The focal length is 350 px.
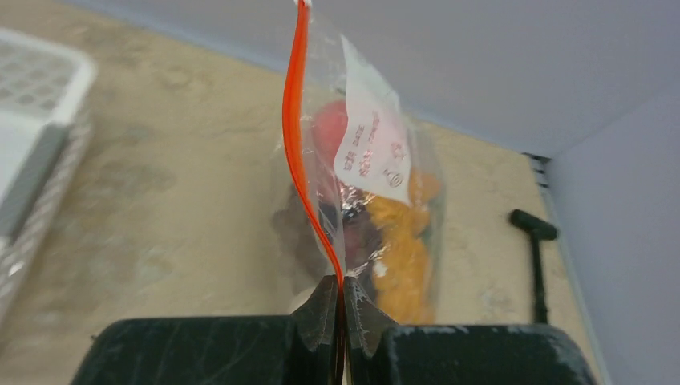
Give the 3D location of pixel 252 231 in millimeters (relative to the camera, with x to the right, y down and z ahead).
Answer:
(-88, 32, 326)

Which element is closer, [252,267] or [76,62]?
[76,62]

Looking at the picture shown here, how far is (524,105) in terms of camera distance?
0.509 meters

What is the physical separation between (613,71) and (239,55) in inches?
19.23

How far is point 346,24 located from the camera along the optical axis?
404 millimetres

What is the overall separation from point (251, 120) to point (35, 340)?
26.0cm

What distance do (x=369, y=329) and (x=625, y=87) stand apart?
58.2cm

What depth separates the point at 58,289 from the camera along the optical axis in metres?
0.246

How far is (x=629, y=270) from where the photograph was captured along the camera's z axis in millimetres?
468

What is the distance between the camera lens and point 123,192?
296mm

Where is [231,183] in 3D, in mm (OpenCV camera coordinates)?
(-113, -13, 341)

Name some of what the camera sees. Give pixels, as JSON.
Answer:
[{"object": "clear zip-top bag", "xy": [377, 160]}, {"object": "orange carrot", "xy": [405, 249]}]

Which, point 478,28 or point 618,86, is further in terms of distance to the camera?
point 618,86

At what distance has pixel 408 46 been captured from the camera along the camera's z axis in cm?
42.7

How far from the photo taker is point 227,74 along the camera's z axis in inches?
15.94

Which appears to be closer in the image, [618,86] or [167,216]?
[167,216]

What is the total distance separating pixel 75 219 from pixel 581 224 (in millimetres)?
646

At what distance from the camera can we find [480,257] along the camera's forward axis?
0.428m
